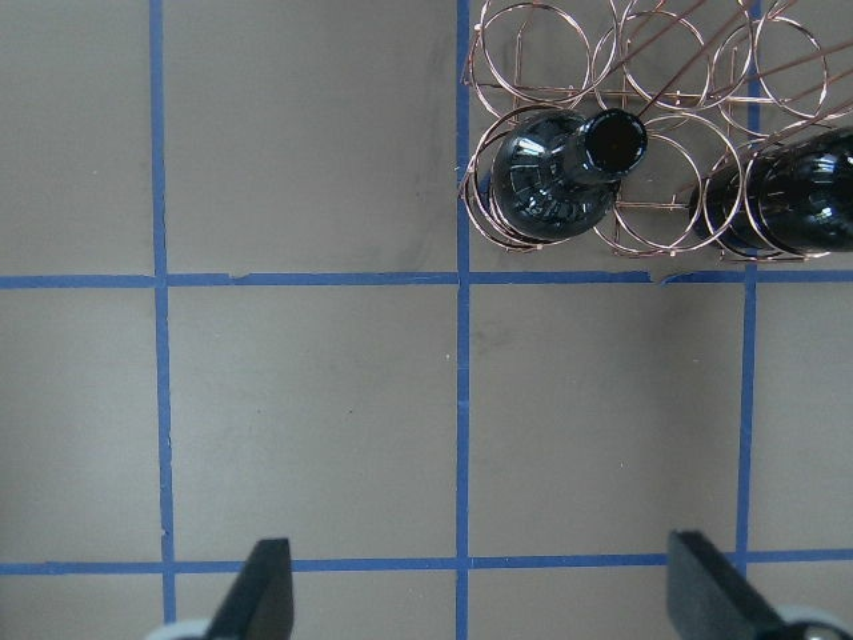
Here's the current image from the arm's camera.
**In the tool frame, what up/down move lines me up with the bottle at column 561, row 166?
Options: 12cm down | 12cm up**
12cm up

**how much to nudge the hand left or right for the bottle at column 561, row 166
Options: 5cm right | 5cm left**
5cm right

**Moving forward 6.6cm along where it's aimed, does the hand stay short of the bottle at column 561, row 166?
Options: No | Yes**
Yes

